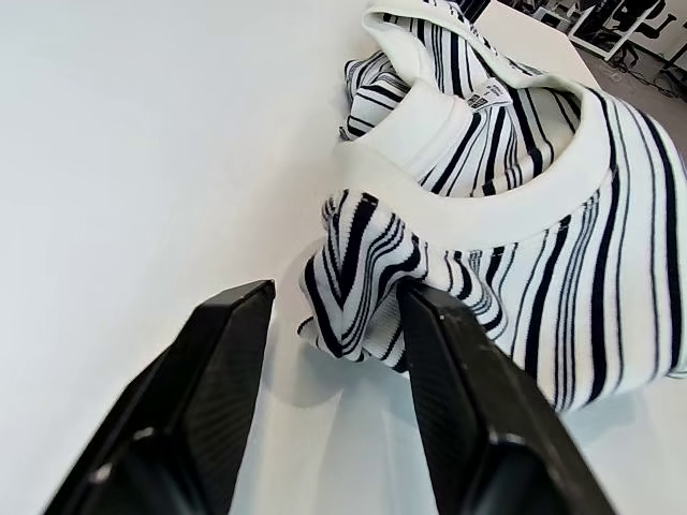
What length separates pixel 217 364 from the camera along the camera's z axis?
0.063 meters

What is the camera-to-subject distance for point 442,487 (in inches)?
2.52

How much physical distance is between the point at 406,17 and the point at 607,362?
224 millimetres

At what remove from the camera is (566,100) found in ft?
0.591

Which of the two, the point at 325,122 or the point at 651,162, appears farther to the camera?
the point at 325,122

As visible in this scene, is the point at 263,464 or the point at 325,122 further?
the point at 325,122

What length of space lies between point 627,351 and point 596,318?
14mm

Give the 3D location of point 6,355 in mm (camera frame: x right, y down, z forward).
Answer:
(-97, 23, 91)

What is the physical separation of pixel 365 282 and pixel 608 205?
12.2 centimetres

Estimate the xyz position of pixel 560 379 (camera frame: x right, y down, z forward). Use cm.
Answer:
(7.5, 3.6, 11.4)

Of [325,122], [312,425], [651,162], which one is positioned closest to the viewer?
[312,425]

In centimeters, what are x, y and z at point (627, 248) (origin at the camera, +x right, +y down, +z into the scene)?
(11.4, -1.1, 13.2)

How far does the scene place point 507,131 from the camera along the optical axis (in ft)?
0.603

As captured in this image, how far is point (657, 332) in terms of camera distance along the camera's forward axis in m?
0.116

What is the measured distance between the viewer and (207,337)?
65 millimetres

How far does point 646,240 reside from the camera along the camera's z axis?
132 mm

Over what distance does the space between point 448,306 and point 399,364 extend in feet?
0.107

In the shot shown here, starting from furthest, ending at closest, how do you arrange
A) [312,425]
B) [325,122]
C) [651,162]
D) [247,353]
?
[325,122] → [651,162] → [312,425] → [247,353]

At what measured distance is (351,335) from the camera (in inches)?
3.65

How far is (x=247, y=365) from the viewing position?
0.078 metres

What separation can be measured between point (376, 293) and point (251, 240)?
7.2cm

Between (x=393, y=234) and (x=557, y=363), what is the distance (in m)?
0.085

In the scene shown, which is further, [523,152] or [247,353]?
[523,152]
